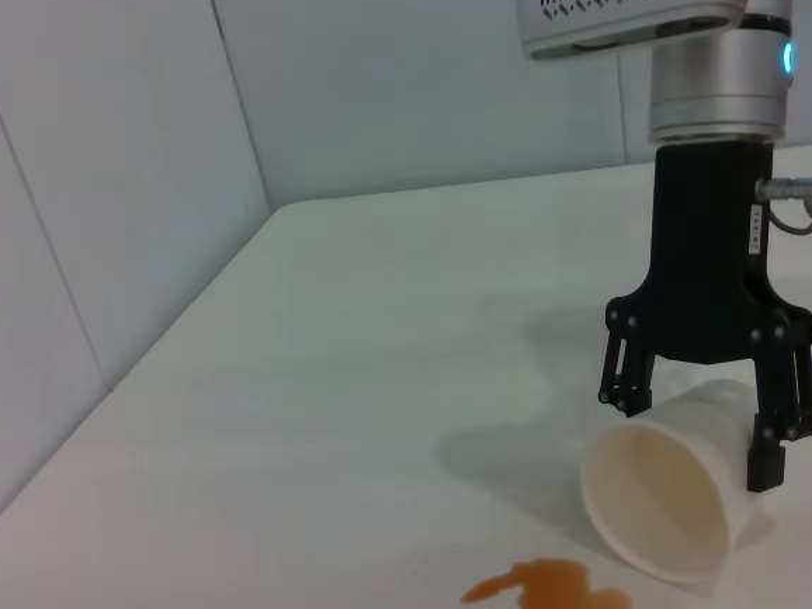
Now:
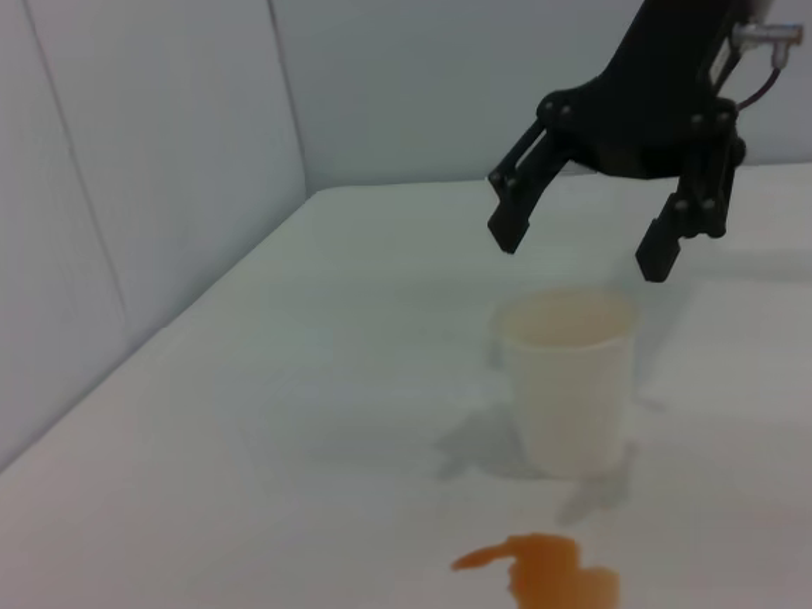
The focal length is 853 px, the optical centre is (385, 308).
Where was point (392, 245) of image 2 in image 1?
[362, 257]
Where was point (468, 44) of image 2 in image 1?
[423, 47]
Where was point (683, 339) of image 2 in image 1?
hidden
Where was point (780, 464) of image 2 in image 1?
hidden
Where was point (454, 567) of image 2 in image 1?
[461, 601]
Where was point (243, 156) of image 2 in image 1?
[202, 176]
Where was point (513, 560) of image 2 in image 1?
[521, 589]
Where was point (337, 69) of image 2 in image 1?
[292, 80]
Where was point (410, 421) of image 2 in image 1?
[400, 445]
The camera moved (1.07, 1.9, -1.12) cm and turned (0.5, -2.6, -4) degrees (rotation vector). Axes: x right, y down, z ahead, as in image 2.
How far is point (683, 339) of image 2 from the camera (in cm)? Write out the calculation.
Match in image 1: hidden, so can't triangulate
Estimated depth ≈ 55.7 cm
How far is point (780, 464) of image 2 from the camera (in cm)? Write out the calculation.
Match in image 1: hidden, so can't triangulate
Estimated depth ≈ 43.2 cm
